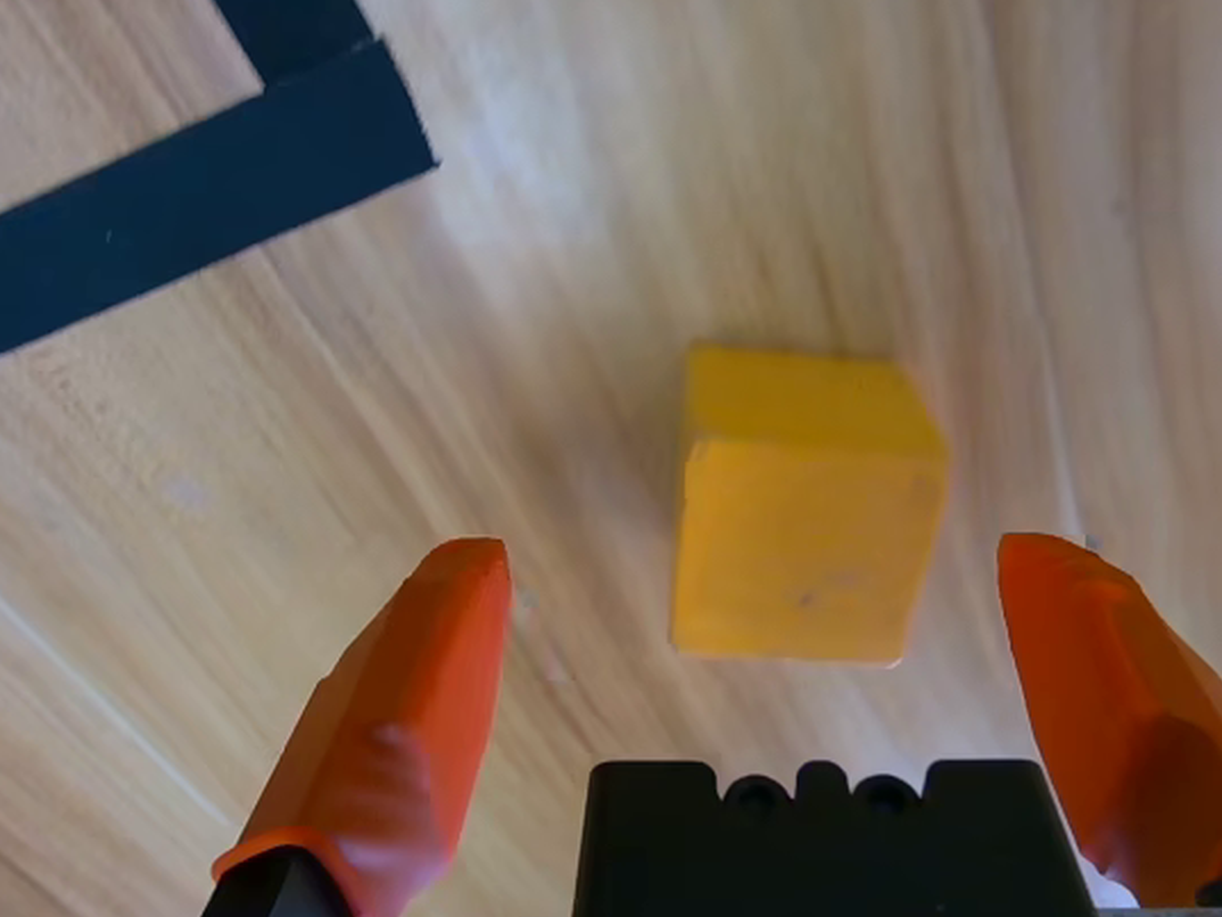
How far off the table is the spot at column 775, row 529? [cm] 3.8
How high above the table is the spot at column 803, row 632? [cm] 3.9
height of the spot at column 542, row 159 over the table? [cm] 0.0
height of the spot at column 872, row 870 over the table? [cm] 10.8
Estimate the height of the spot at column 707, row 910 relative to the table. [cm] 11.1
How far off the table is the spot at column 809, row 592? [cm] 3.9
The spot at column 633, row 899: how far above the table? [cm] 11.0
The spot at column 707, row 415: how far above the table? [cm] 2.9
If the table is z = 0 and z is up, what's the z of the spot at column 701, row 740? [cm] 0.0
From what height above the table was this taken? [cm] 15.4
